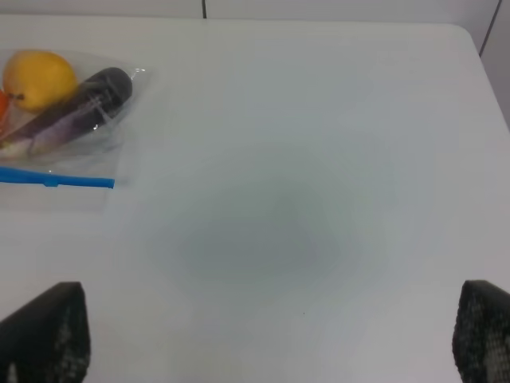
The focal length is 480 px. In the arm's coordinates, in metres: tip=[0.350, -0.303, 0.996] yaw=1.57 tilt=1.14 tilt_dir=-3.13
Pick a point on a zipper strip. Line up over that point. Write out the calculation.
Zipper strip: pixel (56, 180)
Going straight down, the gripper lands: below the image
Gap right in the image ≈ -0.173 m
Gap up in the image ≈ 0.242 m
Image right, in the arm's axes = (cos(yaw), sin(yaw)) = (cos(1.57), sin(1.57)) = (0.001, 1.000)
Image up, in the arm's axes = (-sin(yaw), cos(yaw)) = (-1.000, 0.001)
Move = gap right × image right + gap up × image up = -0.173 × (0.001, 1.000) + 0.242 × (-1.000, 0.001) = (-0.242, -0.173) m
Target = tip + move = (0.350, -0.303) + (-0.242, -0.173) = (0.108, -0.476) m
Length of the move = √((-0.242)² + (-0.173)²) = 0.297 m
Already lined up (within 0.02 m)? 0.297 ≥ 0.02, so no
